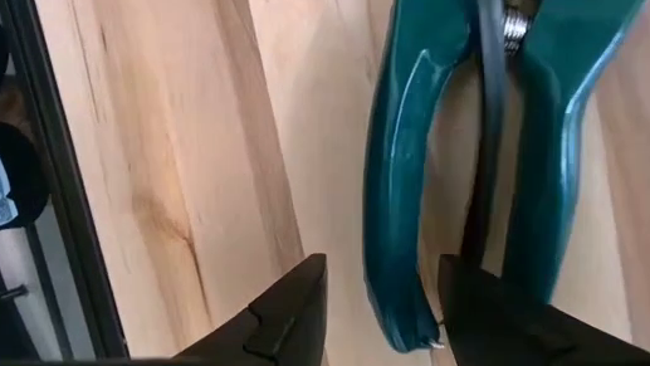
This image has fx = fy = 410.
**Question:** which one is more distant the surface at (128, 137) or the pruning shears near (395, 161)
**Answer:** I think the surface at (128, 137).

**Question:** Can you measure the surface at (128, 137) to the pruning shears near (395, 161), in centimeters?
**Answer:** Roughly 11.5 centimeters in a straight line.

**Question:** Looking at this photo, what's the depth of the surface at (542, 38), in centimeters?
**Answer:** Maybe 8.5 centimeters.

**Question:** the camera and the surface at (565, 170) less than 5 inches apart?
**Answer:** Yes.

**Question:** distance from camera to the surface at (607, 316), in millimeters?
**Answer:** Maybe 97 millimeters.

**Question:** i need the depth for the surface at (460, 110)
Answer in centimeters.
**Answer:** Depth: 10.6 centimeters.

